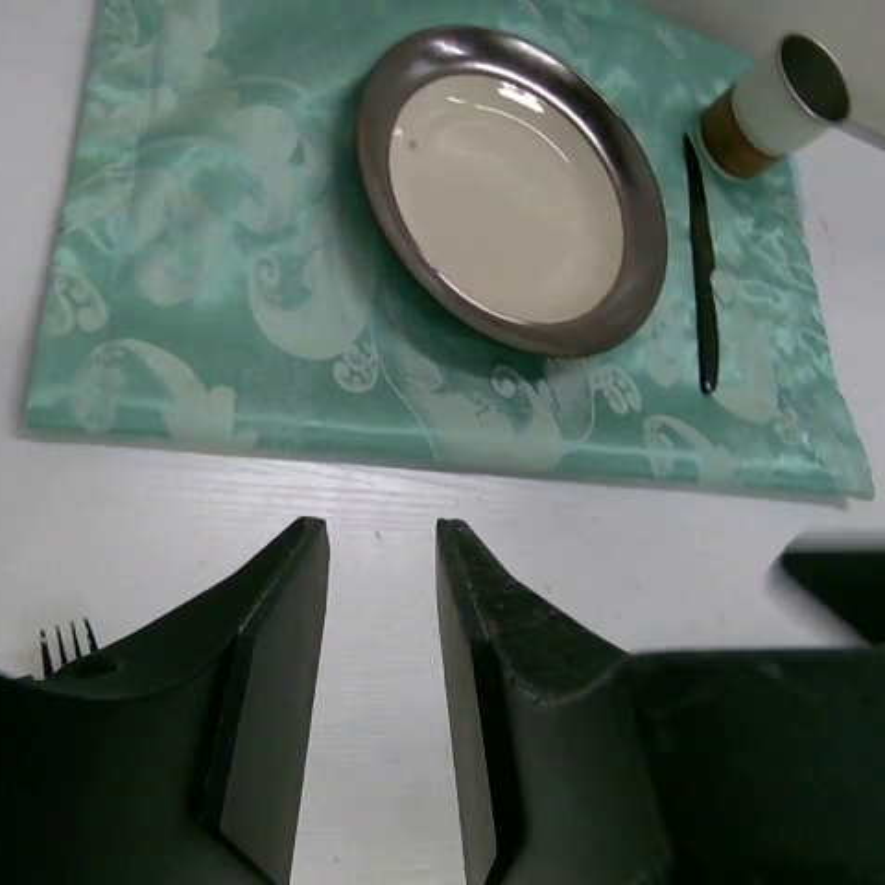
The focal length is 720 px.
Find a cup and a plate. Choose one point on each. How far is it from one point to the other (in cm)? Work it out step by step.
Cup: pixel (791, 96), depth ≈ 50.0 cm
Plate: pixel (513, 188), depth ≈ 45.8 cm
Offset across the image ≈ 21.8 cm
Depth offset = 50.0 − 45.8 = 4.2 cm
Distance = √(offset across the image² + depth offset²) = √(21.8² + 4.2²) = 22.2 cm
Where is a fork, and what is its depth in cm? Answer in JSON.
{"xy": [87, 627], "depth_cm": 30.5}
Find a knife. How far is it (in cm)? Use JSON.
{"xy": [701, 225], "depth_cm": 53.9}
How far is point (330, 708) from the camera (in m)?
0.341
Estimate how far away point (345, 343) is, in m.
0.388
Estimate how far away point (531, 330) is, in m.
0.416
